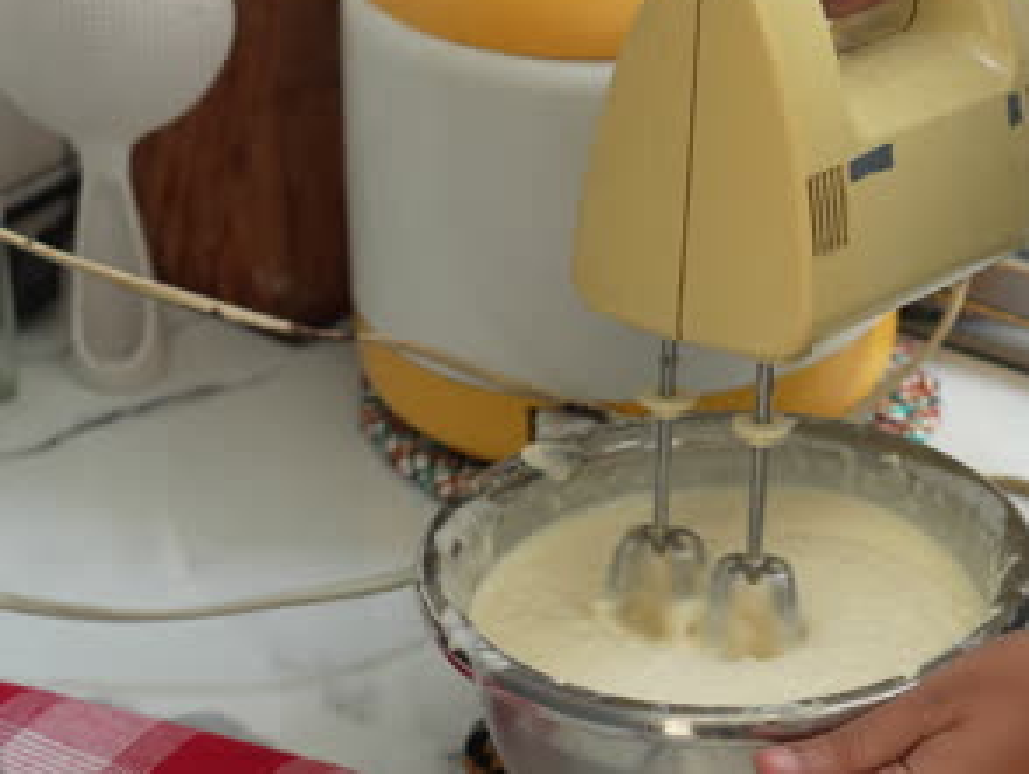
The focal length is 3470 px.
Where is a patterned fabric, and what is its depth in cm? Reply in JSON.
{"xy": [463, 474], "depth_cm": 160.8}
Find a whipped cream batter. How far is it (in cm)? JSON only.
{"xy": [806, 527], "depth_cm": 148.6}
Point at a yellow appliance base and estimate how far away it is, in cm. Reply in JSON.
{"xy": [512, 415], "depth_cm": 157.9}
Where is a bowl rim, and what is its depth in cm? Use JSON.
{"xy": [712, 716], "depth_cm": 129.3}
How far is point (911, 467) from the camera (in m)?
1.476
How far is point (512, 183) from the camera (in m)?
1.509
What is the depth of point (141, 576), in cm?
153.5
